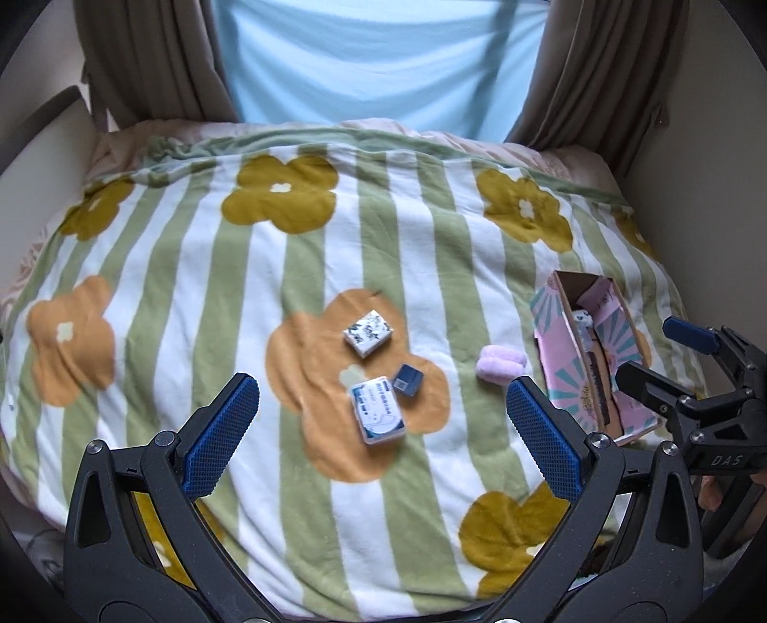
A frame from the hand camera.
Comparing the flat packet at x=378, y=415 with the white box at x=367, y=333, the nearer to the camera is the flat packet.
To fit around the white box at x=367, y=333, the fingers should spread 0.066 metres.
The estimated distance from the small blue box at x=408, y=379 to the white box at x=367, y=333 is 0.094 metres.
